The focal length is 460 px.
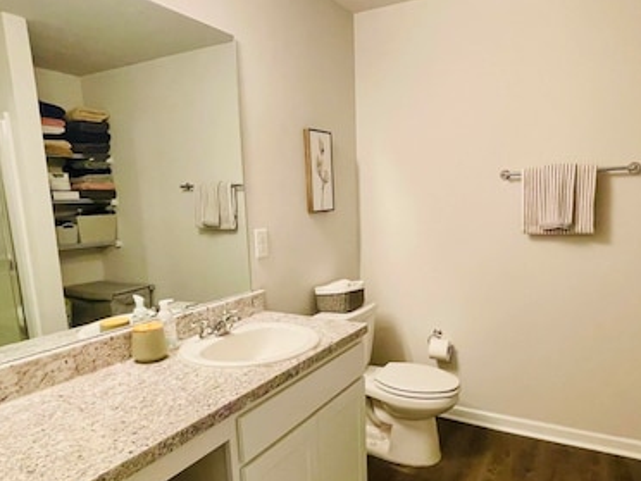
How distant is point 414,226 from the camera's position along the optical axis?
252cm

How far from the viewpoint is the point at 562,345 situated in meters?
2.14

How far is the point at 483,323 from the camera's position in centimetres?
235

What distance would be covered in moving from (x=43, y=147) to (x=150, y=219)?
0.38 meters

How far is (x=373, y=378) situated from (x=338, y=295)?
44 centimetres

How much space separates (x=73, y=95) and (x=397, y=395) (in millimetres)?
1629

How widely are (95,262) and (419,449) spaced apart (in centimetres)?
158

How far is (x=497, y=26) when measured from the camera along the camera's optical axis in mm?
2189

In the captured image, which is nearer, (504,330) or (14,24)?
(14,24)

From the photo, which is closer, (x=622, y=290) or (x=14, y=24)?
(x=14, y=24)

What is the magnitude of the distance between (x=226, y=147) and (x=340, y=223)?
0.86m

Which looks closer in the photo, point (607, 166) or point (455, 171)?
point (607, 166)

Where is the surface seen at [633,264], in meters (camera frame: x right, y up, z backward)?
(1.43, -0.11, -1.94)

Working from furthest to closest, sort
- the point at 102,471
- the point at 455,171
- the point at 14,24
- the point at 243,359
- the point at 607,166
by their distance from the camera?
the point at 455,171 → the point at 607,166 → the point at 243,359 → the point at 14,24 → the point at 102,471

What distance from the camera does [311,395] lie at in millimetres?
1402

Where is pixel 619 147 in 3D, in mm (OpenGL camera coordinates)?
(1337, 412, -1935)

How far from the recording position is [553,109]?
6.80 ft

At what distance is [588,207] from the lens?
195 cm

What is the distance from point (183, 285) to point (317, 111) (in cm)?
111

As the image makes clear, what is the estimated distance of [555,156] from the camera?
208 cm

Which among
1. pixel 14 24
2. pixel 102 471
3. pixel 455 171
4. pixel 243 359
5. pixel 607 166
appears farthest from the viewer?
pixel 455 171

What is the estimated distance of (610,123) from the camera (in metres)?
1.95

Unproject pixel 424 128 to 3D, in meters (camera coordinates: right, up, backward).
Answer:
(0.57, 0.59, -2.43)
